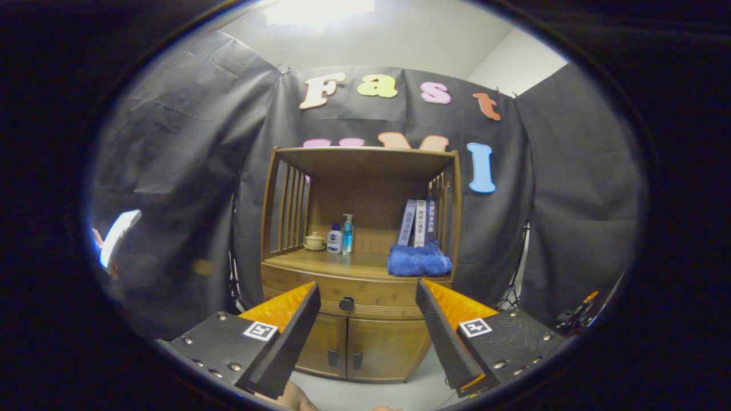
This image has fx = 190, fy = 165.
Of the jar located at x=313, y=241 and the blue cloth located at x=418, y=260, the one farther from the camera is the jar.
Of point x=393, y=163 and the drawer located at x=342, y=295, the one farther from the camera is point x=393, y=163.
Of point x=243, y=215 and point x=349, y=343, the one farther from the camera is point x=243, y=215.
